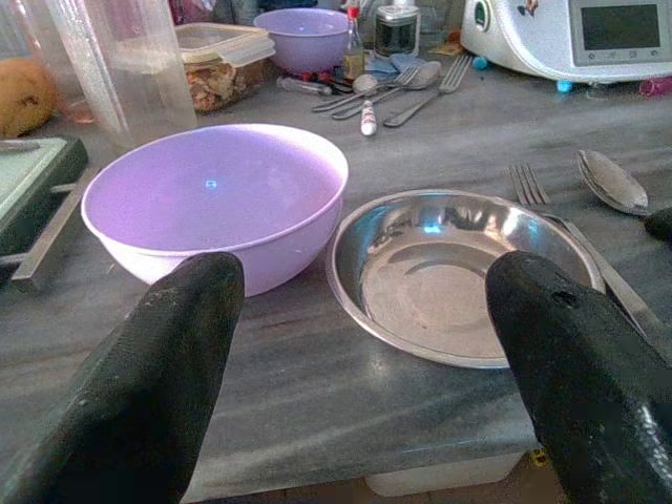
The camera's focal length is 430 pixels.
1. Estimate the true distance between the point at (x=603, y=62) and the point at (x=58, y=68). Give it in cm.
59.9 centimeters
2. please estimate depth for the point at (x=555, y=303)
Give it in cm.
7.5 centimeters
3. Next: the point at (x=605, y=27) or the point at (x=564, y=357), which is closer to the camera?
the point at (x=564, y=357)
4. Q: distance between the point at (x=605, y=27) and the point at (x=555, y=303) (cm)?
55.2 centimeters
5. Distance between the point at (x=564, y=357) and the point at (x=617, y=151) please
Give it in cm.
39.0 centimeters
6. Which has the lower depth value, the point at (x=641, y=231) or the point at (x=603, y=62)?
the point at (x=641, y=231)
